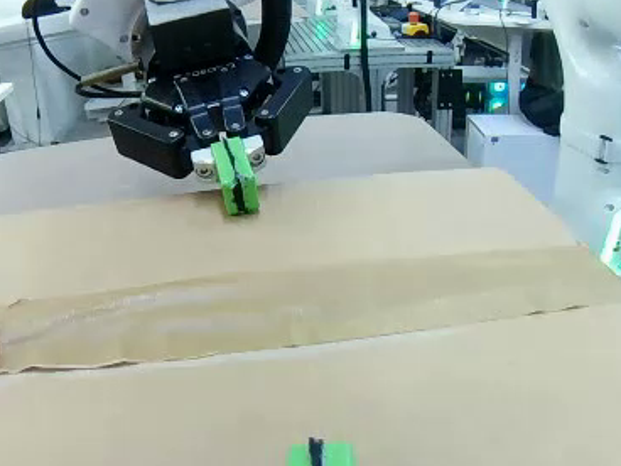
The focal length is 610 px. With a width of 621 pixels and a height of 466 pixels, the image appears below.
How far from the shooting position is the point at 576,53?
650mm

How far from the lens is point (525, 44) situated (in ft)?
7.359

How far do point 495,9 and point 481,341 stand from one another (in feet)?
7.630

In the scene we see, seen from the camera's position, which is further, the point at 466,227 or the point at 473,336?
the point at 466,227

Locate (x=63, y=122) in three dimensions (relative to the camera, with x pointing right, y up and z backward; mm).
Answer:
(-1571, 742, -3679)

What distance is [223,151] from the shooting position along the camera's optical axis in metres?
0.317

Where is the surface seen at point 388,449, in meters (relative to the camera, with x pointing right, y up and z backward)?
(0.024, -0.064, -0.173)

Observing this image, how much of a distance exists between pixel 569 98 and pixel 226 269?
0.563 m

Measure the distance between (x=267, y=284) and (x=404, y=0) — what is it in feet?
8.398

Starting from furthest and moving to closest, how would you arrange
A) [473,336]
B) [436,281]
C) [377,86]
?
[377,86] > [436,281] > [473,336]

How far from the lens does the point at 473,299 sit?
9.52 inches

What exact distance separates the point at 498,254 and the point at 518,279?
0.87 inches

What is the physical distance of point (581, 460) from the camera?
166 mm

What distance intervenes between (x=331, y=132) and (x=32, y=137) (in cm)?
322.6

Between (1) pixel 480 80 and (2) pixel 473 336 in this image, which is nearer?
(2) pixel 473 336

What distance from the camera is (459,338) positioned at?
8.63 inches

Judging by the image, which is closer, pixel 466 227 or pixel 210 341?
pixel 210 341

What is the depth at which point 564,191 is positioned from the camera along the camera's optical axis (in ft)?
2.326

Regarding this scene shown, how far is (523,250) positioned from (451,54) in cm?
195.7

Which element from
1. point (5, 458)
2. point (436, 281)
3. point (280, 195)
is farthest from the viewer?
point (280, 195)

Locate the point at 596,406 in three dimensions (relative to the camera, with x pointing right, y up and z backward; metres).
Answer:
(0.098, -0.056, -0.186)

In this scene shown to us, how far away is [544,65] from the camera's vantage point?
2210mm

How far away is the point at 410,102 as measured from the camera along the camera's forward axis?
253.6 centimetres
